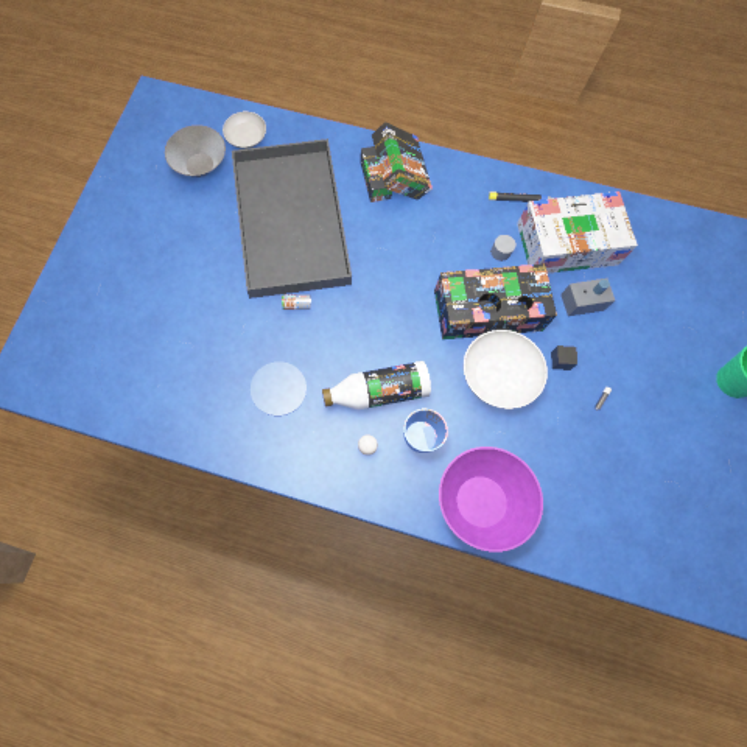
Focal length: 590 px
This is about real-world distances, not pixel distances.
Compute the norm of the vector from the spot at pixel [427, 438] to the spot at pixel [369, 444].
Approximately 10.1 cm
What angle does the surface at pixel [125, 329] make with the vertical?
Approximately 90°
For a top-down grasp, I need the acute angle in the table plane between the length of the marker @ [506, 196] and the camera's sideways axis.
Approximately 3°
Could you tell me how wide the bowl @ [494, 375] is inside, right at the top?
Approximately 13.3 cm
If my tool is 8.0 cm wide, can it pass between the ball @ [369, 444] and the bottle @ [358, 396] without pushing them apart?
No
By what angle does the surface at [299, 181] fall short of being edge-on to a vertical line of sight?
Approximately 90°
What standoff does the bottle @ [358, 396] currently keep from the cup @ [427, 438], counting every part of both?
Approximately 2.8 cm
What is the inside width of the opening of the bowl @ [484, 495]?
Approximately 15.0 cm
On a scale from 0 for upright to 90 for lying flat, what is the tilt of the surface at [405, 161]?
Approximately 52°
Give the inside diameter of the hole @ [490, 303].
Approximately 3.8 cm
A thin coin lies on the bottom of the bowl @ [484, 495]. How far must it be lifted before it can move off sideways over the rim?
Approximately 5.5 cm
